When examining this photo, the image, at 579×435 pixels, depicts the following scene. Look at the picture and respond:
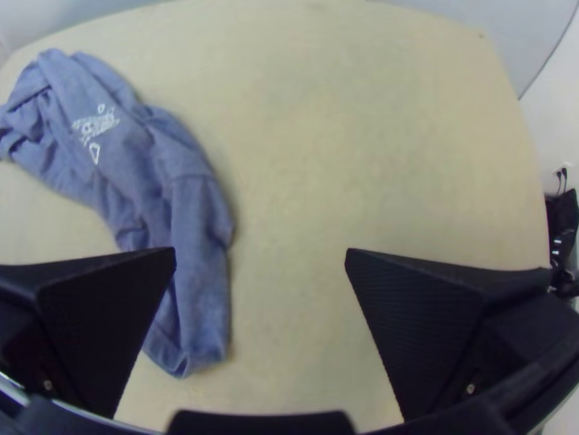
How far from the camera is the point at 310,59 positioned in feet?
0.942

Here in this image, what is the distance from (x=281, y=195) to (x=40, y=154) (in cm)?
32.9

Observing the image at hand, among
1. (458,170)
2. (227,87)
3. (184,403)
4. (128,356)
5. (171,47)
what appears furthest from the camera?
(171,47)

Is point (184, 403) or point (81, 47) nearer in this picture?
point (184, 403)

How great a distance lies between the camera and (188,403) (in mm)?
192

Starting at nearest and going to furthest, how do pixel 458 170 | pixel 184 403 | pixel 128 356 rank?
pixel 128 356
pixel 184 403
pixel 458 170

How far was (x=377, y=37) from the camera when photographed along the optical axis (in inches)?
11.73

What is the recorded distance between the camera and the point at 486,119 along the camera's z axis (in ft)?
0.851

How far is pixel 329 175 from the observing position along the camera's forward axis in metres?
0.246

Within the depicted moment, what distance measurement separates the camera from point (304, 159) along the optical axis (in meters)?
0.251

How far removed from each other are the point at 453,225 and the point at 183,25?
44.3 cm

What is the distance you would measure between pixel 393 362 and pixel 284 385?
156 mm

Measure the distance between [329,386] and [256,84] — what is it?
30.5cm

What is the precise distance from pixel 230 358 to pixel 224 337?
2.0cm

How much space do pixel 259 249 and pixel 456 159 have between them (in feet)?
0.712

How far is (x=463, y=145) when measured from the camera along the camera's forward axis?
251mm

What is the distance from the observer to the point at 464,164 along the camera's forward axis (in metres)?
0.245

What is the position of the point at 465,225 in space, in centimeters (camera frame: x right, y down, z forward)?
(17.0, 1.3, 22.8)

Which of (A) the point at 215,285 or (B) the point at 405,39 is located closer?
(A) the point at 215,285

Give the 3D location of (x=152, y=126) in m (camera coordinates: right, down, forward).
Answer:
(-0.135, -0.088, 0.237)

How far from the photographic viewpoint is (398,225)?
0.232 meters

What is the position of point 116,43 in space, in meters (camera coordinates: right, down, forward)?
(-0.286, -0.285, 0.324)

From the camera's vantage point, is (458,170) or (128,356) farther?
(458,170)
